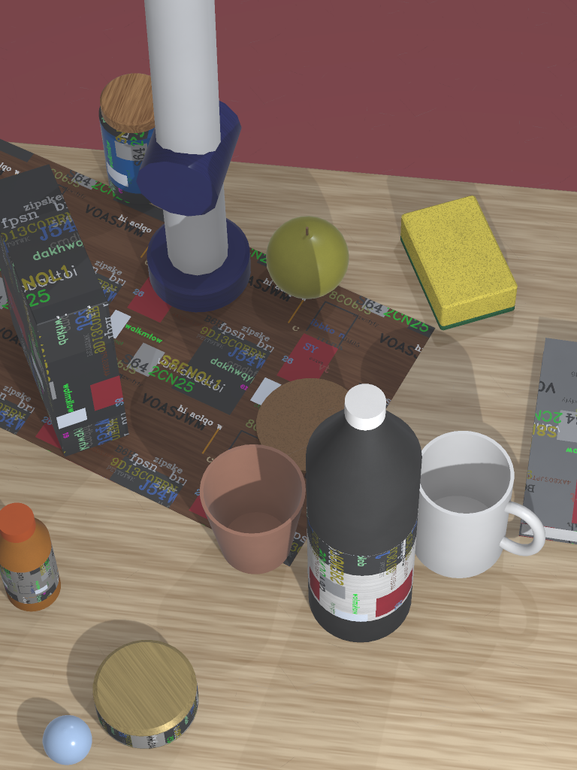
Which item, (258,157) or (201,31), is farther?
(258,157)

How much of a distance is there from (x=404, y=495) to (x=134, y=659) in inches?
11.58

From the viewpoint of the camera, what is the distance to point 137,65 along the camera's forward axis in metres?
2.905

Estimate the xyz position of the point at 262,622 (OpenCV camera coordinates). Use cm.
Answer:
(-2.2, 20.0, 173.6)

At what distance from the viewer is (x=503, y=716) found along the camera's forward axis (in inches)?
66.40

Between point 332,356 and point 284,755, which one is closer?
point 284,755

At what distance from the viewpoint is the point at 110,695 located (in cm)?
166.5

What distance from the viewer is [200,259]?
186.8 centimetres

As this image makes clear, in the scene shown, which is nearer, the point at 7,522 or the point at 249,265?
the point at 7,522

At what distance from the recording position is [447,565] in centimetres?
174.0

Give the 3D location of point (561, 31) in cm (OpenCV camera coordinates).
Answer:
(38.9, -50.4, 292.7)

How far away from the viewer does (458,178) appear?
278.7 cm

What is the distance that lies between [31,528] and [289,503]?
0.229 m

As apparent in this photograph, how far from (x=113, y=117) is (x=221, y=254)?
0.159 meters

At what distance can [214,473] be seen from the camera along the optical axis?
1720 mm

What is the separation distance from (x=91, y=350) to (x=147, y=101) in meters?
0.295

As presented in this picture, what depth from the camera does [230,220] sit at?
6.313ft
